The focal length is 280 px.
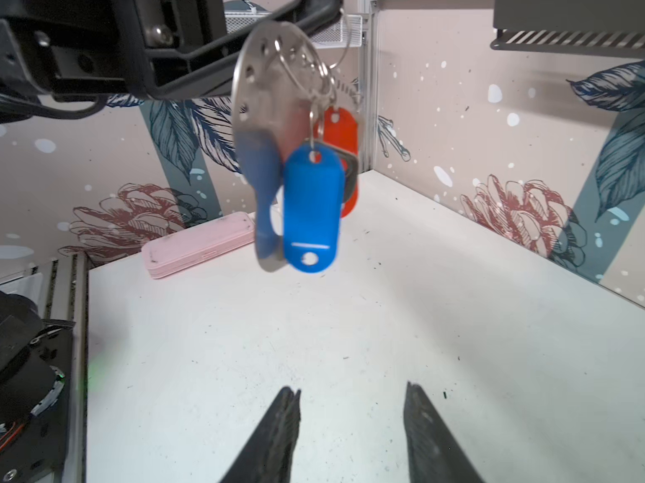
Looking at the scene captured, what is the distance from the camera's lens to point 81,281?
1.816 ft

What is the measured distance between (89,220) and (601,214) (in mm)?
951

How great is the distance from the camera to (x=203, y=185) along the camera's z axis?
0.690m

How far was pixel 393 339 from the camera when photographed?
0.399m

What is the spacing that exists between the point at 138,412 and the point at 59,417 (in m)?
0.081

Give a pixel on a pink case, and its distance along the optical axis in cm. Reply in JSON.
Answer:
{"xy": [198, 246], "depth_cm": 56.3}

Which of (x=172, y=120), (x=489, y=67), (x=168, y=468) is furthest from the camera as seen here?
(x=172, y=120)

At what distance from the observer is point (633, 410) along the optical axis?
11.63 inches

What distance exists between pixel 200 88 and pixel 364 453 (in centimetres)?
33.8

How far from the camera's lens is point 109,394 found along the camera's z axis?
0.386m

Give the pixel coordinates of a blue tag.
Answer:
[311,208]

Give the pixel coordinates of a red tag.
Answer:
(339, 125)

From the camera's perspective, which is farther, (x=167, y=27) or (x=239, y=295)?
(x=239, y=295)

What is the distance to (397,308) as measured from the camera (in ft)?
1.451

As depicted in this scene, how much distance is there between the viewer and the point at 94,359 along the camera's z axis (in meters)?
0.427

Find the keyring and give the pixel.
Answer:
(261, 100)

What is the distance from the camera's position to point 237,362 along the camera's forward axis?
0.398 m

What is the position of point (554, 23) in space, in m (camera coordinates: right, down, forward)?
(0.271, -0.240, 0.299)

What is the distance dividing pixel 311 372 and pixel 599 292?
48.4 cm

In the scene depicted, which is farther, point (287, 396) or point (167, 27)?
point (167, 27)

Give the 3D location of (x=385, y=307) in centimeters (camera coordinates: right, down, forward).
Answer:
(10.3, 9.9, 44.5)
